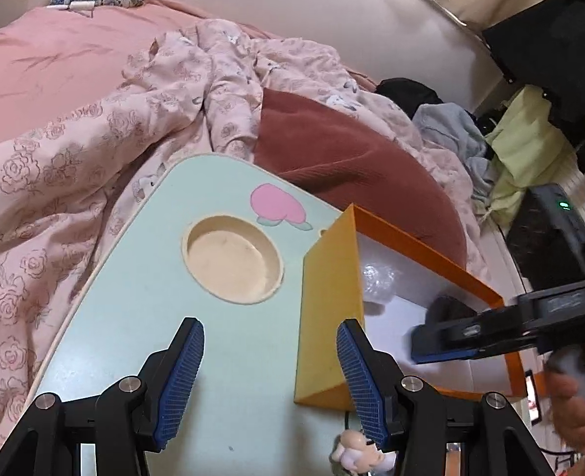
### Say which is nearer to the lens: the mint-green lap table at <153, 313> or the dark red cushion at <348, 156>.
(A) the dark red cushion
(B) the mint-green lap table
(B) the mint-green lap table

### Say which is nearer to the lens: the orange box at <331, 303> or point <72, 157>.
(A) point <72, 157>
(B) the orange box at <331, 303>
(B) the orange box at <331, 303>

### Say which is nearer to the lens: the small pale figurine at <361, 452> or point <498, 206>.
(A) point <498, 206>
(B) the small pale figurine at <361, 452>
(B) the small pale figurine at <361, 452>

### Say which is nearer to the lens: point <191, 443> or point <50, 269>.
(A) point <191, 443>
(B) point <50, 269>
(A) point <191, 443>

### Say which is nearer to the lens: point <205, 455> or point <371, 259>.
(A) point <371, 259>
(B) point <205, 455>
(B) point <205, 455>

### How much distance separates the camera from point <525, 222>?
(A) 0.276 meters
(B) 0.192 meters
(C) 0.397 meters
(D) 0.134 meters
(B) 0.192 meters

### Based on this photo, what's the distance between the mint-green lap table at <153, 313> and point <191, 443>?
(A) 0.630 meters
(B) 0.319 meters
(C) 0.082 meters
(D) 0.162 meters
(C) 0.082 meters

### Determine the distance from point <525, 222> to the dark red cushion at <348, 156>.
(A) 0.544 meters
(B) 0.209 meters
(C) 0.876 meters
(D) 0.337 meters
(B) 0.209 meters

